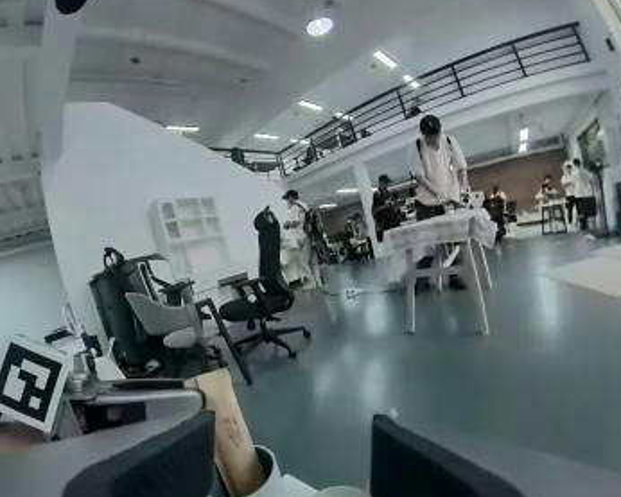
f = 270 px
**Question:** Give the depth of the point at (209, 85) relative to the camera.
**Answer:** 679.2 centimetres

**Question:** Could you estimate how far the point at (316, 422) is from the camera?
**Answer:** 104.1 centimetres

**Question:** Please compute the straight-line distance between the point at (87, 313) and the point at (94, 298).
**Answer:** 17.3 centimetres

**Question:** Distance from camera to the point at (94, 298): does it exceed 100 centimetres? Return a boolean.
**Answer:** true

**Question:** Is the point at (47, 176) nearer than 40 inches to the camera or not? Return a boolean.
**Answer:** false

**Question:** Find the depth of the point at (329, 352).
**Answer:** 178.8 centimetres

